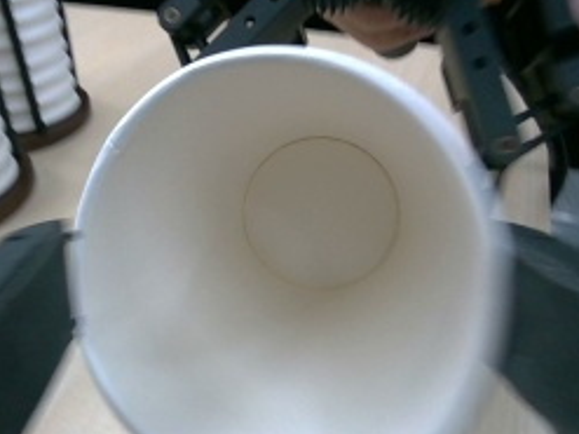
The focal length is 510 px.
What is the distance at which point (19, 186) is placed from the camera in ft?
0.97

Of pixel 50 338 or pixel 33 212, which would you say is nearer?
pixel 50 338

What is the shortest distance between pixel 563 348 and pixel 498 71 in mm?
87

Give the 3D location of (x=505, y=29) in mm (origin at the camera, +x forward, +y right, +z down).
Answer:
(155, 62, -55)

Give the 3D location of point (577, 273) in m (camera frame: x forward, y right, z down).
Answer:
(0.079, 0.042, 0.008)

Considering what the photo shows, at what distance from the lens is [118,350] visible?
0.09 m

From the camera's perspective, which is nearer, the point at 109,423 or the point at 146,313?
the point at 146,313

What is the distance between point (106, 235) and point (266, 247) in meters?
0.05

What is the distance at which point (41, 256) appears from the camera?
0.08 meters

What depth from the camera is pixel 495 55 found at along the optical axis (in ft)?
0.46

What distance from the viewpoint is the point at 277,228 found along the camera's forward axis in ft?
0.43

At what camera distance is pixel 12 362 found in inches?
2.73

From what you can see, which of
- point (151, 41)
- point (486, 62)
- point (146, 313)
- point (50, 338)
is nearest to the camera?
point (50, 338)

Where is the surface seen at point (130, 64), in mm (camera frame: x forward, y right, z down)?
(474, -154, -147)

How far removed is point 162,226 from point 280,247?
41mm

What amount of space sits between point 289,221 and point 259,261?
0.02 m

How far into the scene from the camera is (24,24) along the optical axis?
1.011 ft

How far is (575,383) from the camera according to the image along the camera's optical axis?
74 mm

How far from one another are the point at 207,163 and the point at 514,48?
102 millimetres

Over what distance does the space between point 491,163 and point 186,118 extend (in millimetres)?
87

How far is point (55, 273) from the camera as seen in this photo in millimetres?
83

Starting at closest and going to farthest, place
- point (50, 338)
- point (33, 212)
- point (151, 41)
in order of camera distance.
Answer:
1. point (50, 338)
2. point (33, 212)
3. point (151, 41)

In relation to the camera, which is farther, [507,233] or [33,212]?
[33,212]
